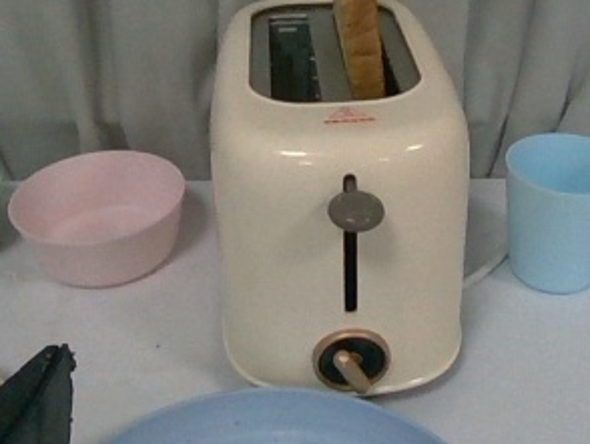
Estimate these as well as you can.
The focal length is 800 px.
how wide the toaster near x=338, y=191 is?
1) 0.121 m 2) 0.583 m 3) 0.055 m 4) 0.266 m
Answer:
1)
Check the length of the toaster near x=338, y=191.
1) 0.188 m 2) 0.111 m 3) 0.546 m 4) 0.321 m
Answer:
1)
